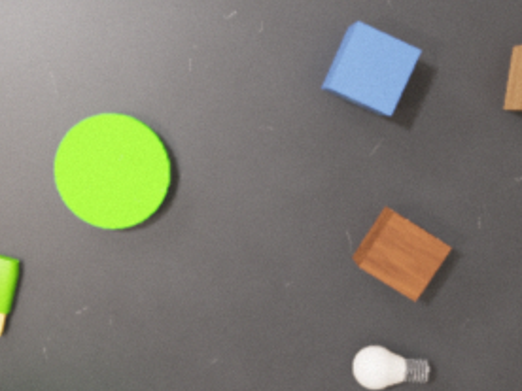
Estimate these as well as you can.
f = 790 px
What's the z-distance of the cap located at column 112, row 171 from the camera? I need it in millimetres. Tell me briefly.
=> Estimated at 373 millimeters.
How far away does the cube located at column 371, row 68 sit from the point where this was shot? I need it in millimetres. Answer in a sentence.
=> I'd estimate 353 millimeters.
From the viewpoint of this shot, is the bulb located at column 386, row 369 under 720 millimeters away? Return a boolean.
=> true
If I'm looking through this camera, how far away is the block located at column 399, row 254? I need it in millimetres. Answer in a sentence.
=> It's roughly 370 millimeters from the lens.
If I'm looking through this camera, how far away is pixel column 27, row 66? I need it in millimetres. Answer in a sentence.
=> It's 378 millimeters away.
